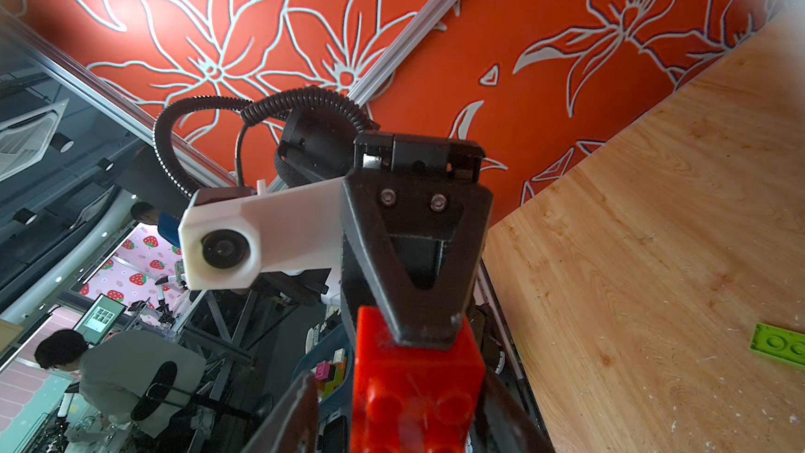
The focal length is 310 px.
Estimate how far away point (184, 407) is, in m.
2.196
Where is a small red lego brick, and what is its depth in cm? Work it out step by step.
Pixel: (415, 394)
Edge pixels: (353, 388), (477, 396)
Size in pixels = sqrt((477 - 353)**2 + (396 - 388)**2) = 124 px
True size ~ 3.1 cm
Depth = focal length * true size / size in pixels = 310 * 3.1 / 124 = 7.8 cm
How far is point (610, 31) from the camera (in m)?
0.595
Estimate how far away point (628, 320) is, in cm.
44.8
